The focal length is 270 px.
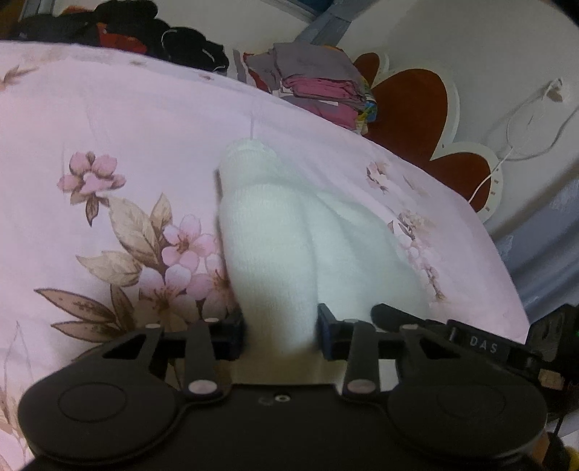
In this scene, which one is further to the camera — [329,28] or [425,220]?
[329,28]

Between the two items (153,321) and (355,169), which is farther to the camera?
(355,169)

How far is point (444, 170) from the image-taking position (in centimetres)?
101.5

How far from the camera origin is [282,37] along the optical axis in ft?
4.528

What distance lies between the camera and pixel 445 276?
373 mm

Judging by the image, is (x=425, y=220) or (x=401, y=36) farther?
(x=401, y=36)

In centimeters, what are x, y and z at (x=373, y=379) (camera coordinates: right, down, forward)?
(2.5, 3.6, 6.4)

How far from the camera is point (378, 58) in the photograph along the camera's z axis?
1358 millimetres

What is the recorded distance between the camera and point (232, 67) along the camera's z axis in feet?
3.647

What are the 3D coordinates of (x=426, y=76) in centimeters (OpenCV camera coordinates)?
(76.1, -89.5, 106.9)

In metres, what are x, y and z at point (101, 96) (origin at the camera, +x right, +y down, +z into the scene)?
(-0.177, -0.145, 0.189)

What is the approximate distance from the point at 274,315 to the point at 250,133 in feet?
0.715

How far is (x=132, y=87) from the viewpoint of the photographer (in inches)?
8.64

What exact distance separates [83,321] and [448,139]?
4.418 feet

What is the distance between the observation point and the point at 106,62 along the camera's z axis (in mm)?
222

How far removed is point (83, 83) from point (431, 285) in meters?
0.490

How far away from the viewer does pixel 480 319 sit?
37.5 centimetres

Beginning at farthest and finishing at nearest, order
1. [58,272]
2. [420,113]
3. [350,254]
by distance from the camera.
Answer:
[420,113] > [350,254] > [58,272]

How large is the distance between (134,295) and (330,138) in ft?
1.185

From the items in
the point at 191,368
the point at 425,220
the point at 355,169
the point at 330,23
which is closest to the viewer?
the point at 191,368

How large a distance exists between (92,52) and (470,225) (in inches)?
36.59

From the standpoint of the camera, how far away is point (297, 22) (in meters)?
1.306

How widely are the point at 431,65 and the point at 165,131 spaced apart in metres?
1.493
